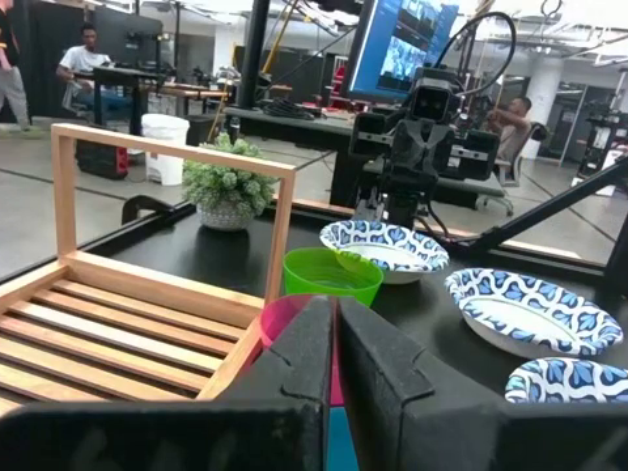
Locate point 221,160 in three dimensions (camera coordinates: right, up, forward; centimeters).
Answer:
(-8.4, 6.9, 38.4)

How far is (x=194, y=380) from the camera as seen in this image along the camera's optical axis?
342 millimetres

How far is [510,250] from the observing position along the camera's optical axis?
796 mm

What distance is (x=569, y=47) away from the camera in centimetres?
416.8

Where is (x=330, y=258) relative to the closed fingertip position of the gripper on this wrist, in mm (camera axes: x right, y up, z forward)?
(15, -10, 442)

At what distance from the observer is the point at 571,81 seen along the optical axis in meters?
4.231

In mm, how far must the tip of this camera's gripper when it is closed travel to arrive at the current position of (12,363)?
353

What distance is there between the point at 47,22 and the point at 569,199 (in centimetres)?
581.6

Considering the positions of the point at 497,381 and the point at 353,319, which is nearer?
the point at 353,319

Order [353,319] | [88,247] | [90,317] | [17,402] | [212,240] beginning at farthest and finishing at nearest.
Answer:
[212,240], [88,247], [90,317], [17,402], [353,319]

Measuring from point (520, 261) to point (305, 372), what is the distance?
2.630ft

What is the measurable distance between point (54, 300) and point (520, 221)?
715 millimetres

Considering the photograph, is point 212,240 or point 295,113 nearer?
point 212,240

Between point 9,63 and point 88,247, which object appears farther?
point 9,63

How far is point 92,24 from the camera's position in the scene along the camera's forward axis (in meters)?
4.029

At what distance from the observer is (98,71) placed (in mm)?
3983

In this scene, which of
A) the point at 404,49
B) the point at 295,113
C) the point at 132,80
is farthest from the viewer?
the point at 132,80

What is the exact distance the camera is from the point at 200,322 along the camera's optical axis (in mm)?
421

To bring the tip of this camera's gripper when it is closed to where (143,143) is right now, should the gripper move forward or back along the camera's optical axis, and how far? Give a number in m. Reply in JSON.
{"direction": "forward", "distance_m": 0.287}

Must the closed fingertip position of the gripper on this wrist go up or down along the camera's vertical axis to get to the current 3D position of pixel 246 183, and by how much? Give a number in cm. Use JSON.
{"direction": "up", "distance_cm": 9.9}

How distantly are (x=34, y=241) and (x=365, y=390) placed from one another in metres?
3.258

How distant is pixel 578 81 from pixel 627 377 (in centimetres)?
473.3

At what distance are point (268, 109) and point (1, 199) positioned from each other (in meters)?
3.148

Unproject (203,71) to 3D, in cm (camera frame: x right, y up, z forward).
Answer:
(-120.9, 179.2, 457.9)

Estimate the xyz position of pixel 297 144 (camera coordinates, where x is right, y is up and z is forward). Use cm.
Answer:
(-5.0, 27.3, 127.5)

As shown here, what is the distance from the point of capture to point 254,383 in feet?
0.205

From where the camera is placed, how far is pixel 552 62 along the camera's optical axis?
413.0 cm
